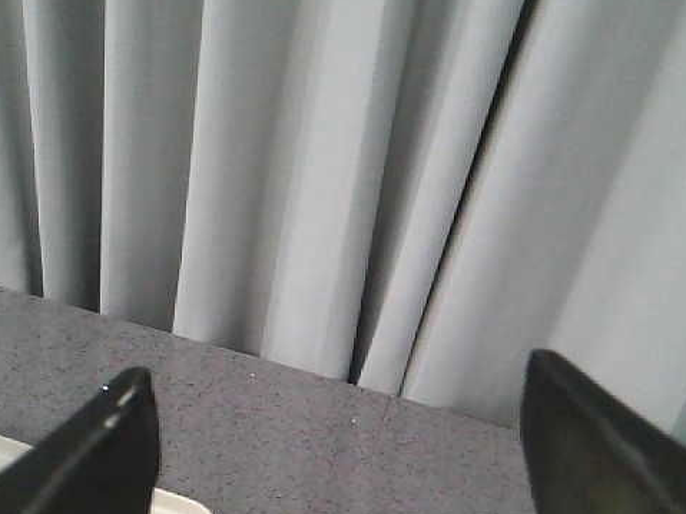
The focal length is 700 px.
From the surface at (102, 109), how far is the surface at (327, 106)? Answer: Approx. 9 in.
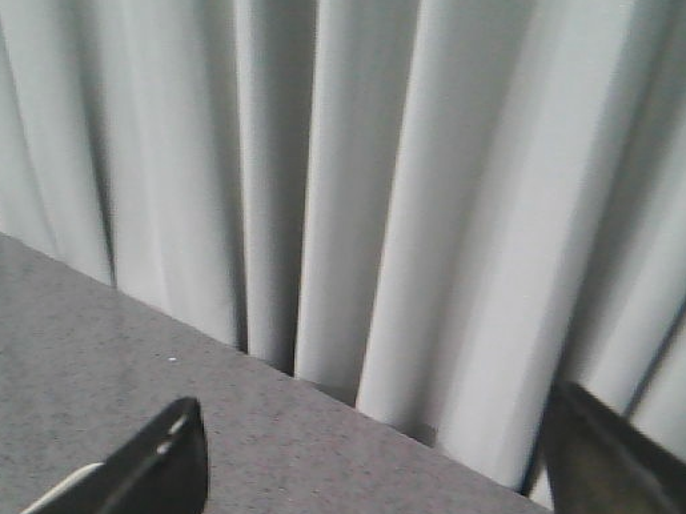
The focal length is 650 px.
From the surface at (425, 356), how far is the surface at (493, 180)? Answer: Approx. 8 in.
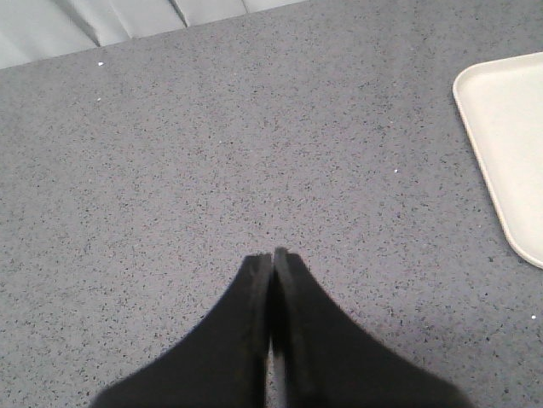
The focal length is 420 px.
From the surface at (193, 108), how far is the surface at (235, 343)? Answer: Approx. 18 in.
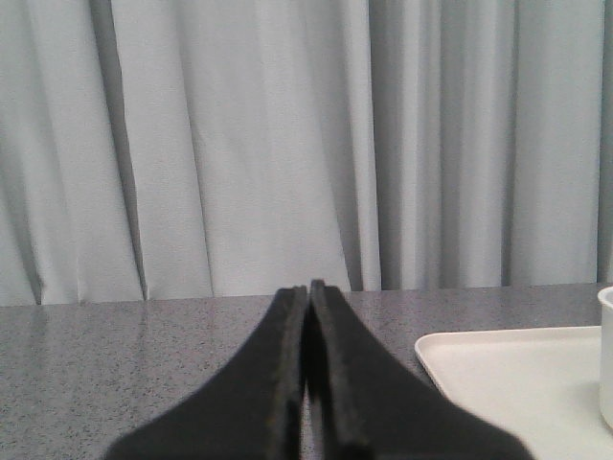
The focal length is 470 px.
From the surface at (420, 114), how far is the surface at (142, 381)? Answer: Approx. 18 in.
